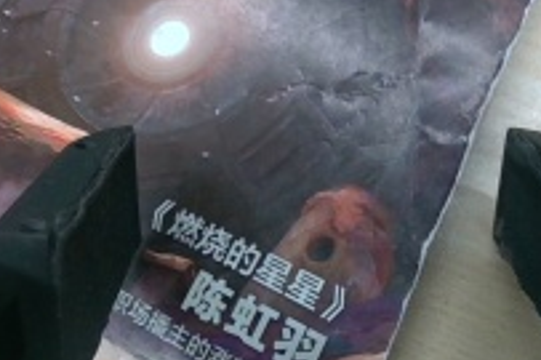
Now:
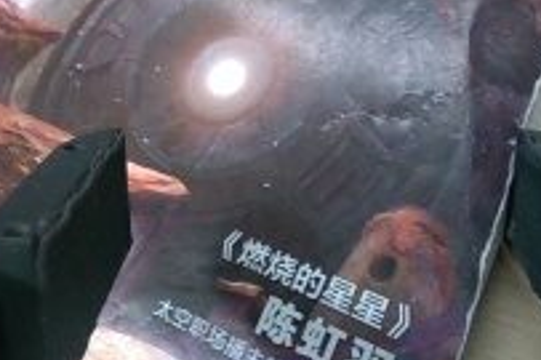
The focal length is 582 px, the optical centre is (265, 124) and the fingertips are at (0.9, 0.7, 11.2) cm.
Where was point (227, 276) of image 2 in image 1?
[156, 247]
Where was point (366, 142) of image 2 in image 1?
[312, 118]
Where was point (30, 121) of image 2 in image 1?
out of view
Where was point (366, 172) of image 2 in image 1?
[310, 148]
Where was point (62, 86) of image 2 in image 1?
out of view
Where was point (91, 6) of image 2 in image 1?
out of view
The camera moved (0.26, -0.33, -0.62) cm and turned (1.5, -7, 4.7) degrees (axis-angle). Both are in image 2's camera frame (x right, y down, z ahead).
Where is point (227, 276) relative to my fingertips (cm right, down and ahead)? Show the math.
Same point in image 1: (156, 247)
Lens distortion: small
Corrected for the turn = (156, 247) rotated by (-1.5, 7, -4.7) degrees = (239, 267)
Shift in x = 239 − 227 = 12 px
Pixels from centre = 239 − 265 = -26 px
Depth = (focal length × move right − pixels from centre × move ahead) / shift = (582 × 0.26 − (-26) × (-0.62)) / 12 = (151.32 − 16.12) / 12 = 135.2 / 12 = 11.3 cm
Right of the camera = (x − centre x) × depth / focal length = (227 − 265) × 11.3 / 582 = -0.7 cm
Down from the camera = (y − centre y) × depth / focal length = (276 − 124) × 11.3 / 582 = 3.0 cm
From the fingertips = (right, down, depth) − fingertips = (-0.7, 3.0, 11.3) − (0.9, 0.7, 11.2) = (-1.6, 2.3, 0.1) cm
Would closing now pinch that exact spot? no
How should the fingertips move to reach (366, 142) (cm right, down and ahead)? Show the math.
Same point in image 1: (312, 118)
Lens distortion: small
Corrected for the turn = (312, 118) rotated by (-1.5, 7, -4.7) degrees = (385, 126)
Shift in x = 385 − 366 = 19 px
Pixels from centre = 385 − 265 = 120 px
Depth = (focal length × move right − pixels from centre × move ahead) / shift = (582 × 0.26 − 120 × (-0.62)) / 19 = (151.32 − (-74.4)) / 19 = 225.72 / 19 = 11.9 cm
Right of the camera = (x − centre x) × depth / focal length = (366 − 265) × 11.9 / 582 = 2.1 cm
Down from the camera = (y − centre y) × depth / focal length = (142 − 124) × 11.9 / 582 = 0.4 cm
From the fingertips = (right, down, depth) − fingertips = (2.1, 0.4, 11.9) − (0.9, 0.7, 11.2) = (1.2, -0.3, 0.7) cm
Would closing now pinch that exact spot? maybe
